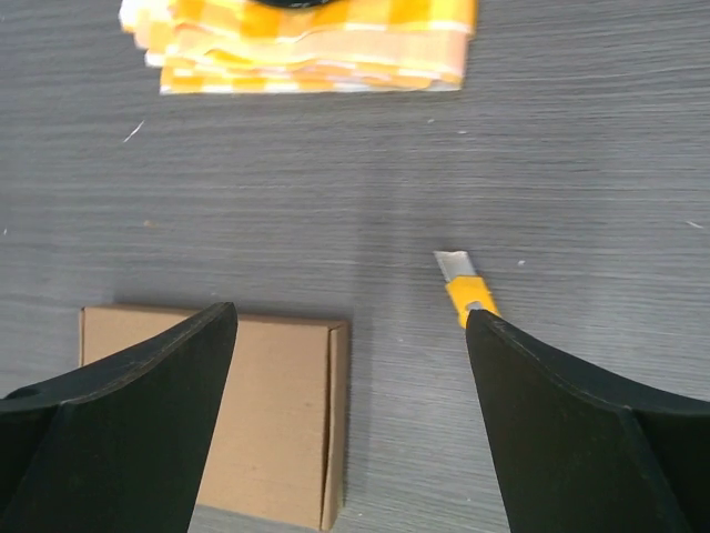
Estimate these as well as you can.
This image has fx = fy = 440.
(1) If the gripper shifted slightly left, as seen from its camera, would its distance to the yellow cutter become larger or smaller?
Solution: larger
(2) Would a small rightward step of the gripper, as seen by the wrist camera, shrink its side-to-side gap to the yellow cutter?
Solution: yes
